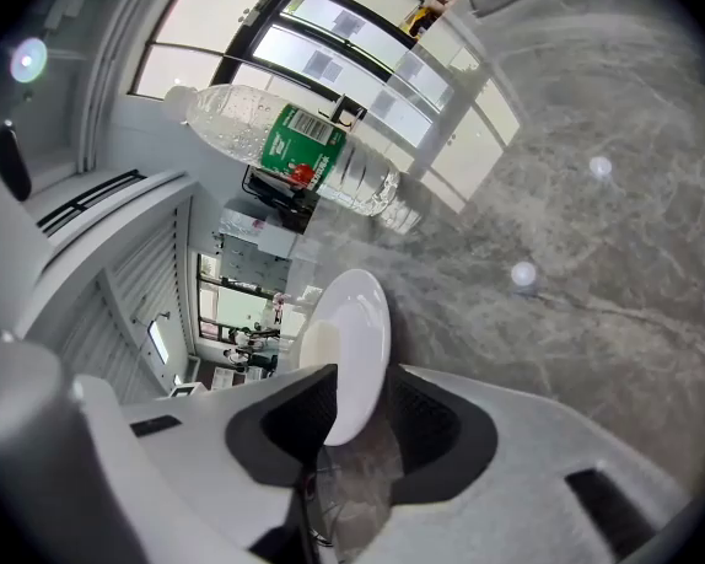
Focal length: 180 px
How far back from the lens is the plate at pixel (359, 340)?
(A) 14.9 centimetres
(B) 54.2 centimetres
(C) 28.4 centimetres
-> (A)
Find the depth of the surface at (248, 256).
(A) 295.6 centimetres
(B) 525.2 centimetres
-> (A)
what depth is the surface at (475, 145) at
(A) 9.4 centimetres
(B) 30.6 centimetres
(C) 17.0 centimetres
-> (A)
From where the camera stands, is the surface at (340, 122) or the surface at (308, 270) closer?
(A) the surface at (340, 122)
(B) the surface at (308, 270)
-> (B)
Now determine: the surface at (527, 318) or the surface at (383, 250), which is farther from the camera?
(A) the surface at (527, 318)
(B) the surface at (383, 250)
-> (B)
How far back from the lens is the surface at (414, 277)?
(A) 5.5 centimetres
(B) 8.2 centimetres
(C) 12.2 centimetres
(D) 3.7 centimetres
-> (C)
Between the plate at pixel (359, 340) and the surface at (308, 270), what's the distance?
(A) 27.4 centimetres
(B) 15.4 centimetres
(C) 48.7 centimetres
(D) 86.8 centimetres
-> (A)
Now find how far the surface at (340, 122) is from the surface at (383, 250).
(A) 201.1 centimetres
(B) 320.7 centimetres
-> (B)
